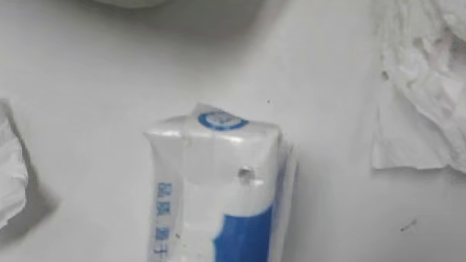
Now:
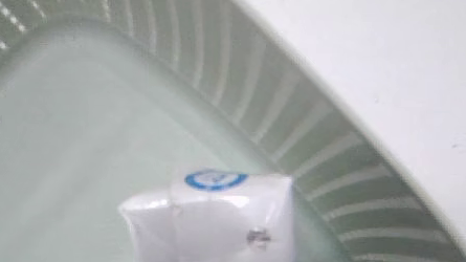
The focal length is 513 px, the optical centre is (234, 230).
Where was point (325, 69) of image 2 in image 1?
out of view
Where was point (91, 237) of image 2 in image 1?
out of view
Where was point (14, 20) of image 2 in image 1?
out of view
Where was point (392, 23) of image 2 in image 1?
out of view
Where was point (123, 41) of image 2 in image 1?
out of view
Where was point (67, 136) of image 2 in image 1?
out of view
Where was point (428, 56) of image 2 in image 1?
out of view
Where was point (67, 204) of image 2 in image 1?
out of view
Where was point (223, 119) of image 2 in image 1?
out of view
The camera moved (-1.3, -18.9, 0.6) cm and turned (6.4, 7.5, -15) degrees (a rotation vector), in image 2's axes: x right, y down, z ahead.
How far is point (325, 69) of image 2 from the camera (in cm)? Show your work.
In image 1: out of view, so can't triangulate
Estimated depth ≈ 22.6 cm
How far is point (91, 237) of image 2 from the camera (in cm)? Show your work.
In image 1: out of view, so can't triangulate
Estimated depth ≈ 22.9 cm
